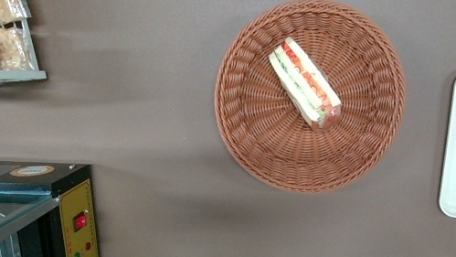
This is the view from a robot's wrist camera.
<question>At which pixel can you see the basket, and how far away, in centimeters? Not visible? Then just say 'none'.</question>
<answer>(253, 125), 60 centimetres</answer>
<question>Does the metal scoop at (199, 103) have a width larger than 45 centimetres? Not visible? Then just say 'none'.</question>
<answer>none</answer>
